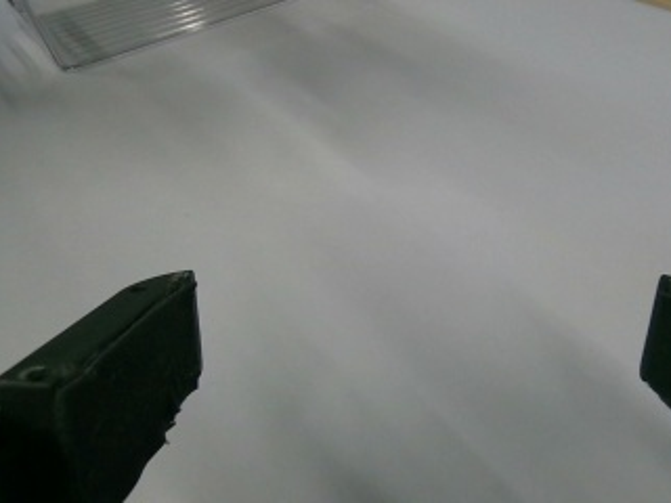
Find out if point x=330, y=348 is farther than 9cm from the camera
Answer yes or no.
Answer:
yes
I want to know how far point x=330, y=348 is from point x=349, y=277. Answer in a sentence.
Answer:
The vector from point x=330, y=348 to point x=349, y=277 has a length of 3.1cm.
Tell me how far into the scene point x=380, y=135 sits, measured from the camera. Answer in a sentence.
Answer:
Point x=380, y=135 has a depth from the camera of 23.1cm.
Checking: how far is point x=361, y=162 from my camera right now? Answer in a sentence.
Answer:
Seen from the camera, point x=361, y=162 lies at a depth of 21.9cm.
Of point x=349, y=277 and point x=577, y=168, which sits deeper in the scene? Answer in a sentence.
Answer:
When point x=349, y=277 and point x=577, y=168 are compared by camera distance, the farther is point x=577, y=168.
